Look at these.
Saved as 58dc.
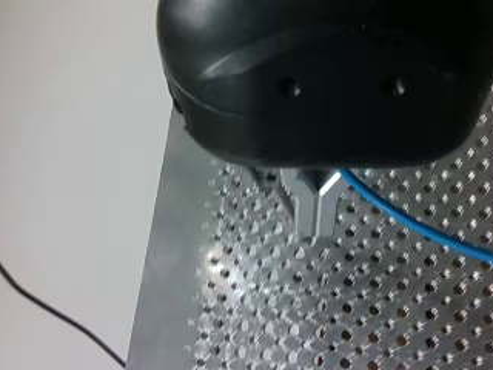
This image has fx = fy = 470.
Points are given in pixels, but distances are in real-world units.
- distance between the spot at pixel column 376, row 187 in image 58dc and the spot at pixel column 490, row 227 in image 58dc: 91 mm
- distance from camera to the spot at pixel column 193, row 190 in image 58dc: 425 mm
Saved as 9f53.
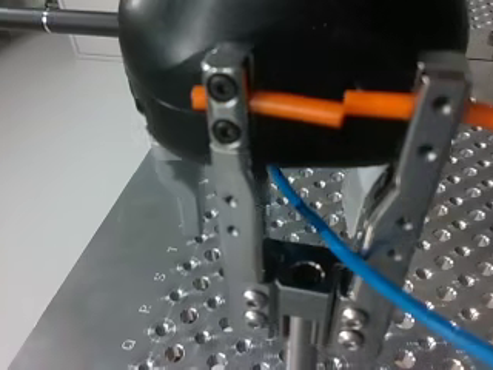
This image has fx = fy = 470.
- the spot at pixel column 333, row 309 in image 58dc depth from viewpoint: 357 mm
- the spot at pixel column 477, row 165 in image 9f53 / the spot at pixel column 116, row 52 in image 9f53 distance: 1797 mm
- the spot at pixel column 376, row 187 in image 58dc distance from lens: 384 mm
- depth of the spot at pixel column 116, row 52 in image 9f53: 1893 mm
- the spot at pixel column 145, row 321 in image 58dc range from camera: 392 mm
